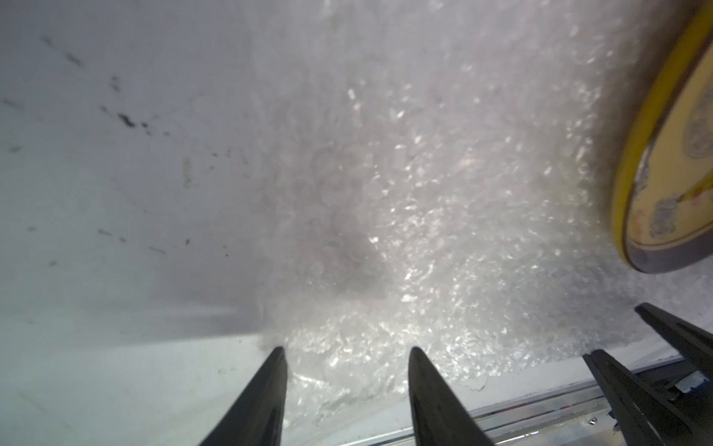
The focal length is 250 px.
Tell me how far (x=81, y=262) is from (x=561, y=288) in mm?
205

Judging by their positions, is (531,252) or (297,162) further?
(531,252)

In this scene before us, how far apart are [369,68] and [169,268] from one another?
0.271 feet

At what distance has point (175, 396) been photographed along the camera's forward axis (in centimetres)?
10.5

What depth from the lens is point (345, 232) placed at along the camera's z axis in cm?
8.8

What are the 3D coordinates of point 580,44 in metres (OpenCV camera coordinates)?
(0.071, -0.051, 0.077)

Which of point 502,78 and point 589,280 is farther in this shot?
point 589,280

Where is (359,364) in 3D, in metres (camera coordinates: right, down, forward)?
(0.003, 0.068, 0.125)

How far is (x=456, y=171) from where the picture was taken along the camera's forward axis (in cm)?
8.7

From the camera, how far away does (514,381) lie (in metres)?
0.178

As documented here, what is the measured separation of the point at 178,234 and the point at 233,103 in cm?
4.1

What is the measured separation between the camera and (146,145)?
63 millimetres

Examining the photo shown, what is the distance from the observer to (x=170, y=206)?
0.232 feet

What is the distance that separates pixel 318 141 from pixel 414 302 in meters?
0.079

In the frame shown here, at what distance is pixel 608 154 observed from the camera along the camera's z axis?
0.326 feet

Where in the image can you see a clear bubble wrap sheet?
(444, 193)

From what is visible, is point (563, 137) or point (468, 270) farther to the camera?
point (468, 270)

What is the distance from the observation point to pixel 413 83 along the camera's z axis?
2.78 inches
